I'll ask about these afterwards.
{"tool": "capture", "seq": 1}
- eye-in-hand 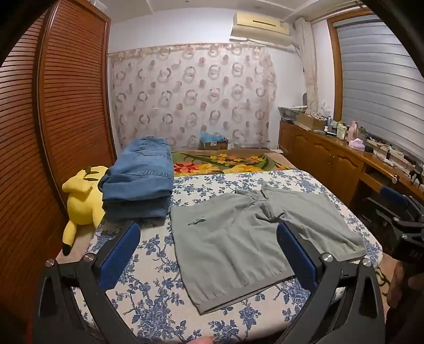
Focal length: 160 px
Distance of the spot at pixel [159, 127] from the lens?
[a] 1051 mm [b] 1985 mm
b
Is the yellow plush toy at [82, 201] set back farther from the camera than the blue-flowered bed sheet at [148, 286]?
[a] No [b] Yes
b
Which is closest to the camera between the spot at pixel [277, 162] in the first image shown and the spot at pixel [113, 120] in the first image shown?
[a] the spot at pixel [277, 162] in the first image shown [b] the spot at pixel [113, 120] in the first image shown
a
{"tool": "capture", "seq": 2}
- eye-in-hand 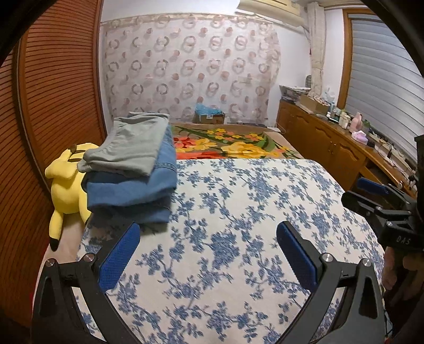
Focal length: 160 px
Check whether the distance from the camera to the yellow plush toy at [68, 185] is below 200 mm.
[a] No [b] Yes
a
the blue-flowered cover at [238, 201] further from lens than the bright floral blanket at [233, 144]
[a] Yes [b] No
b
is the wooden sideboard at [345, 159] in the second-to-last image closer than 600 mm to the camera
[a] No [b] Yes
a
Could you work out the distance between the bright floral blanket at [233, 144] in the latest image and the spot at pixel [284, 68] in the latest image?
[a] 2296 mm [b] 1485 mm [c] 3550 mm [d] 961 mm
b
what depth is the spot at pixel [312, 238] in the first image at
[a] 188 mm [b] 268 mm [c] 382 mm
b
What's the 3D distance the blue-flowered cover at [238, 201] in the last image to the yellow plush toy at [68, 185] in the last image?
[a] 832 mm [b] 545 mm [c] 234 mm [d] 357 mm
b
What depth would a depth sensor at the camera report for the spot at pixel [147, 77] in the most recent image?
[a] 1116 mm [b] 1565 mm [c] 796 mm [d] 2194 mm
b
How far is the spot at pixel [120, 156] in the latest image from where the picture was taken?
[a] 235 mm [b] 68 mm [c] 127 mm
a
